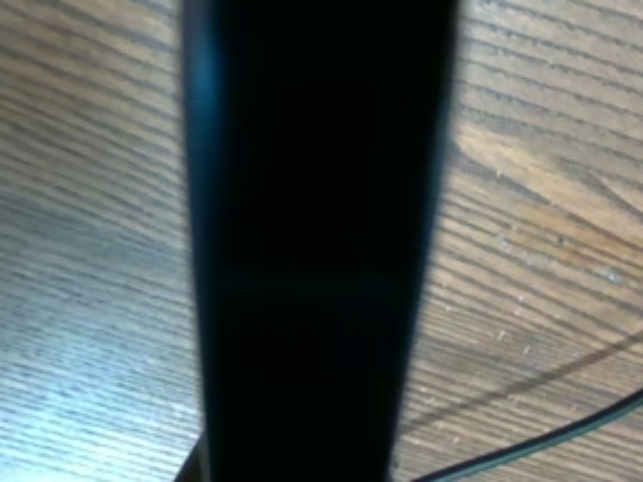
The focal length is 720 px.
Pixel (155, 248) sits 223 millimetres from the camera.
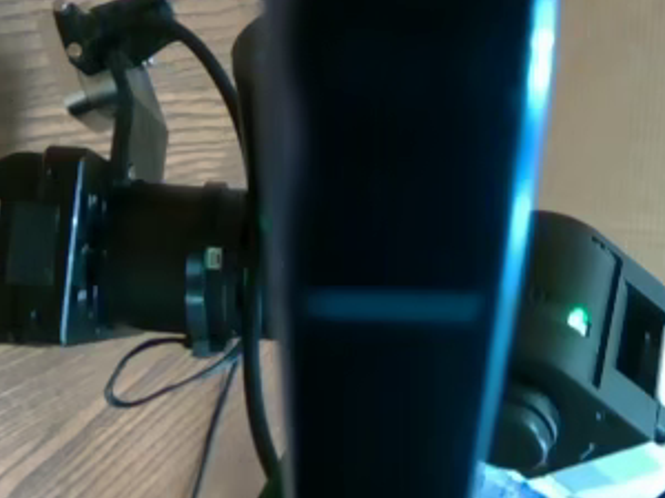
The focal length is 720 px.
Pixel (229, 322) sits 258 millimetres from the camera.
